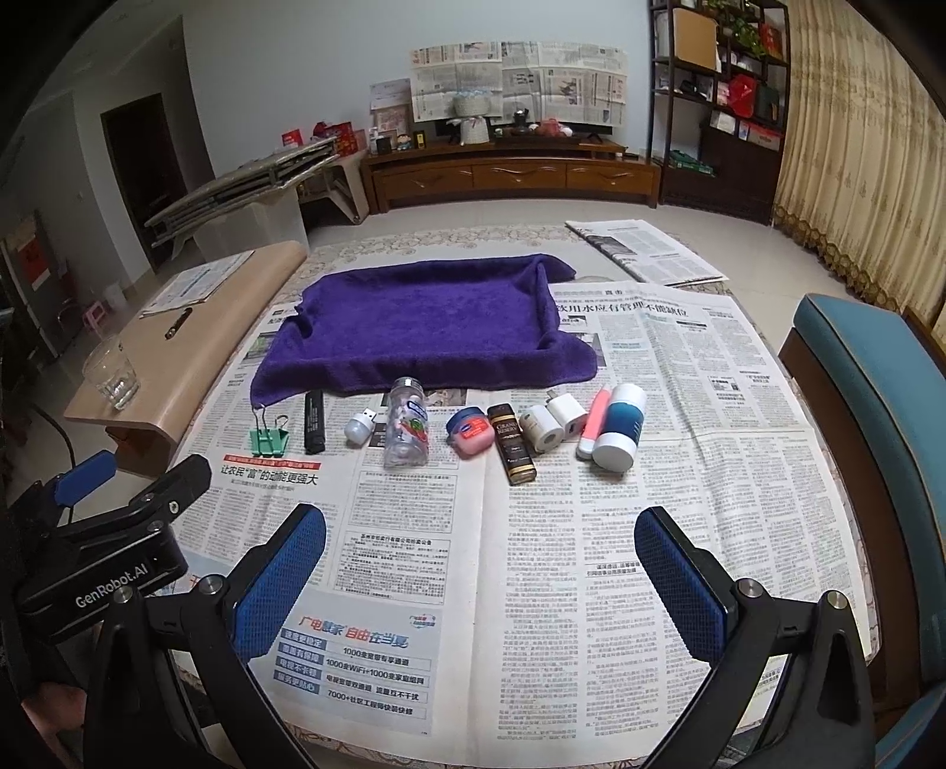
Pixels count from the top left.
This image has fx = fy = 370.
<question>After a vertical flip of this frame, where would the green binder clip at <269, 439> appear: left or right? Format: JSON</question>
<answer>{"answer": "left"}</answer>
<question>Would shoving the blue-white bottle at <618, 427> leftward bring it closer to the middle of the picture? Format: JSON</question>
<answer>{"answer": "yes"}</answer>
<question>Sweeping the white plug at <564, 417> away from the black lighter at <313, 421> means moving it which way in the image, left or right? Format: JSON</question>
<answer>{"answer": "right"}</answer>
<question>If a tool must reach the blue-white bottle at <618, 427> from the side not facing the green binder clip at <269, 439>, is that left or right, from the camera's view? Format: JSON</question>
<answer>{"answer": "right"}</answer>
<question>Name the side of the white plug at <564, 417> where the small white USB lamp at <358, 424> isn't, right or left. Format: JSON</question>
<answer>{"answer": "right"}</answer>
<question>In normalised coordinates running from -1 at the left edge to +1 at the right edge, is the black lighter at <313, 421>'s horizontal coordinate negative or positive? Format: JSON</question>
<answer>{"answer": "negative"}</answer>
